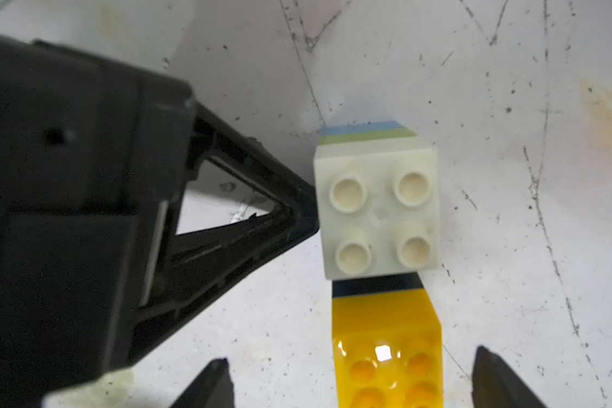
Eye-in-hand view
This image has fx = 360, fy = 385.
the yellow brick at 389,393 L/R of the fingertips ... Right.
tool-frame planar end effector move to the white brick at 378,213 ... 0.7 centimeters right and 3.7 centimeters up.
fingertip approach offset of the white brick at 378,213 ... 1.9 centimeters.
Image-frame vertical shift to point the jaws at the yellow brick at 389,393 ... Down.
TCP to the yellow brick at 389,393 along tool axis ... 0.5 centimeters.
